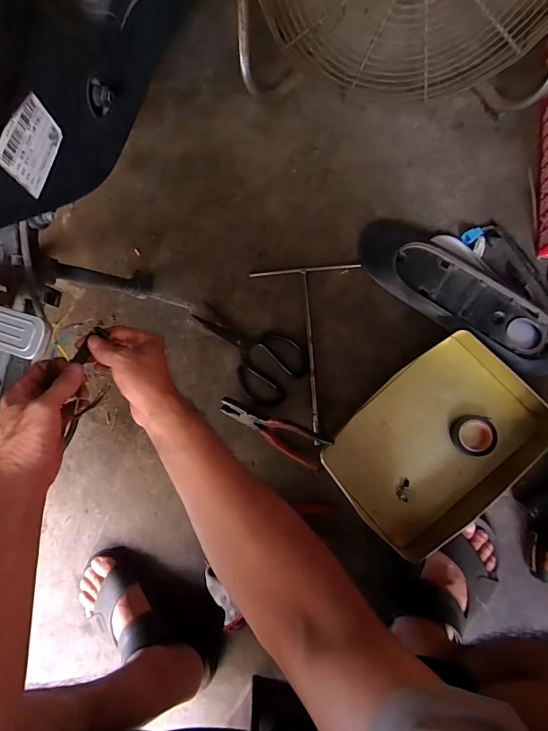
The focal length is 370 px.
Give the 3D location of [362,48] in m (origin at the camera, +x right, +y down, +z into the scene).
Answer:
(0.130, -0.471, 0.549)

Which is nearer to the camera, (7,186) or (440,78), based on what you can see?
(7,186)

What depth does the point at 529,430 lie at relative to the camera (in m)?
0.609

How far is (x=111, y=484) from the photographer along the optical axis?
2.127ft

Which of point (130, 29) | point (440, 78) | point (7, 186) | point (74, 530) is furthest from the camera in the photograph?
point (74, 530)

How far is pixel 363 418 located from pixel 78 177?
0.538 metres

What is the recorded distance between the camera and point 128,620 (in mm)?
561

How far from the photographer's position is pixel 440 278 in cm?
62.3

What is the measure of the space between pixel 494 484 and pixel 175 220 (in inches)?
27.50

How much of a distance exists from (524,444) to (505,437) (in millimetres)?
30

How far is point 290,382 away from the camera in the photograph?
644 millimetres

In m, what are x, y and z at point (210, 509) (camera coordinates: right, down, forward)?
(-0.058, 0.130, 0.339)

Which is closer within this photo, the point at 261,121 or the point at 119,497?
the point at 119,497

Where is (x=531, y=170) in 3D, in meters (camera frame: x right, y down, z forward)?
(0.463, -0.353, 0.688)

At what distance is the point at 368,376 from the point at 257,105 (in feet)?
1.855

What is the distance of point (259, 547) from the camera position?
12.39 inches

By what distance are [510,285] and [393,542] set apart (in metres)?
0.468

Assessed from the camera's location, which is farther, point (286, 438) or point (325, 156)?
point (325, 156)

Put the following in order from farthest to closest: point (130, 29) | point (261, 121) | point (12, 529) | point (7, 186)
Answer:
point (261, 121) → point (130, 29) → point (7, 186) → point (12, 529)

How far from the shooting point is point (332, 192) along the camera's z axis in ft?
2.241

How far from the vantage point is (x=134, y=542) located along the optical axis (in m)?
0.635

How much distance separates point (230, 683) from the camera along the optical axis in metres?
0.607

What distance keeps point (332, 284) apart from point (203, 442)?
0.411m
